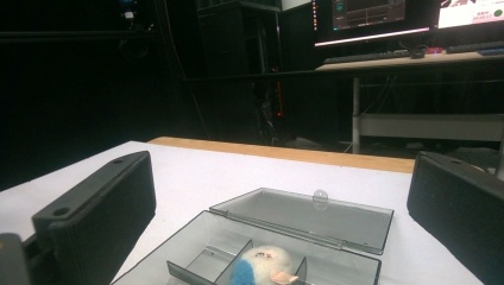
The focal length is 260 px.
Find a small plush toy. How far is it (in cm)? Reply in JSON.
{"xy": [263, 267], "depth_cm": 20.0}
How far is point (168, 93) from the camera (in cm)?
138.8
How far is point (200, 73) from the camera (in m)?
1.545
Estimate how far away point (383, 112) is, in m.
1.945
